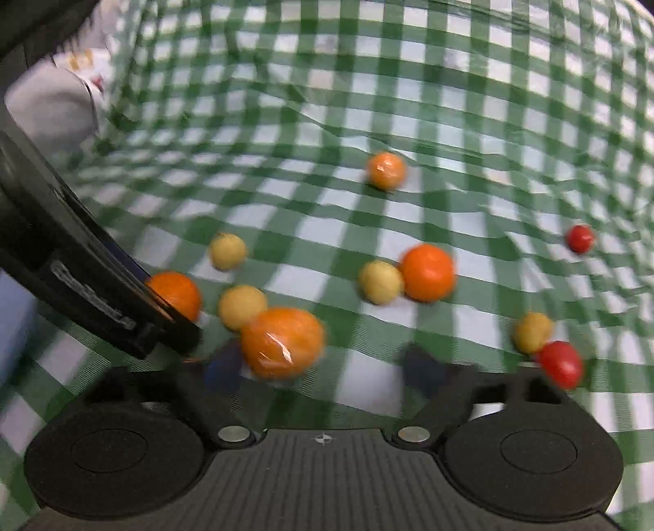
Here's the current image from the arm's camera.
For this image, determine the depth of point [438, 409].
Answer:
Approx. 0.067 metres.
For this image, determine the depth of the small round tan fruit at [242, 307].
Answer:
Approx. 0.160 metres.
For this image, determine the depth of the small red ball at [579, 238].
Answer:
Approx. 0.236 metres.
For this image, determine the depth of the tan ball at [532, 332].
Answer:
Approx. 0.160 metres.
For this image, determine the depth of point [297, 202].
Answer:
Approx. 0.268 metres.
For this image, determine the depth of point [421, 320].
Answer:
Approx. 0.180 metres.
